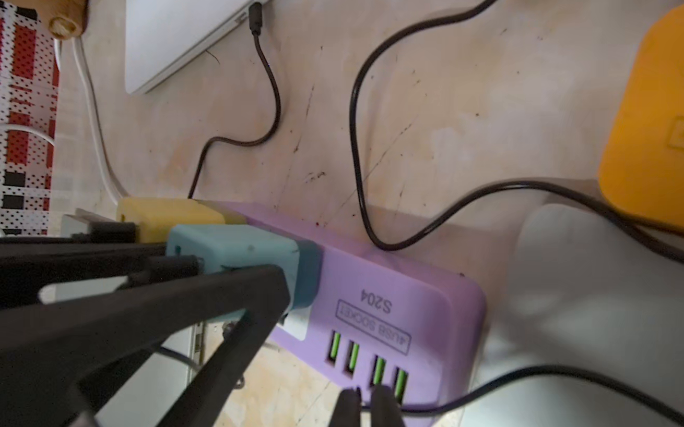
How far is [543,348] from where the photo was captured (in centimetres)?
11.1

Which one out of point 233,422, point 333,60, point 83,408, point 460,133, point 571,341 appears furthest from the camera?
point 233,422

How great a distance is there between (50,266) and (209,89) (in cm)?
17.9

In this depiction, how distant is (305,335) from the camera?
15.3cm

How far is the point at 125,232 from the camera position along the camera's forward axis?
15.1 centimetres

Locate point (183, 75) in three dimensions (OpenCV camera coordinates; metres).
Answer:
(-0.129, -0.105, 0.295)

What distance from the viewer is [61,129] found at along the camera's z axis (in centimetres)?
49.7

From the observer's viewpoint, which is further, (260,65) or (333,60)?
(260,65)

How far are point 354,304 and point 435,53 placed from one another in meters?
0.107

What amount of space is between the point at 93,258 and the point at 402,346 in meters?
0.114

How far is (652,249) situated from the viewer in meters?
0.095

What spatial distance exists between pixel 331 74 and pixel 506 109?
9.6cm

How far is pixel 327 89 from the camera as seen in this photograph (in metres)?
0.194

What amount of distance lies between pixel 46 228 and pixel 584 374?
0.682 metres

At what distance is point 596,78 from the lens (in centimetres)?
11.6

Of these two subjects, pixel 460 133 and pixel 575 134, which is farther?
pixel 460 133

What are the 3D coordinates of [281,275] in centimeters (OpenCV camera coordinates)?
(-2.1, 2.1, 12.8)

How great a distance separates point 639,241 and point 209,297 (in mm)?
125

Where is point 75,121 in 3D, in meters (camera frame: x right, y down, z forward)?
(-0.333, -0.108, 0.460)

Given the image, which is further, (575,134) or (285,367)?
(285,367)

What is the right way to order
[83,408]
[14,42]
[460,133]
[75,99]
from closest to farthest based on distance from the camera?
[83,408] < [460,133] < [75,99] < [14,42]

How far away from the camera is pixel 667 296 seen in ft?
0.302

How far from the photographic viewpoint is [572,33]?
121 mm
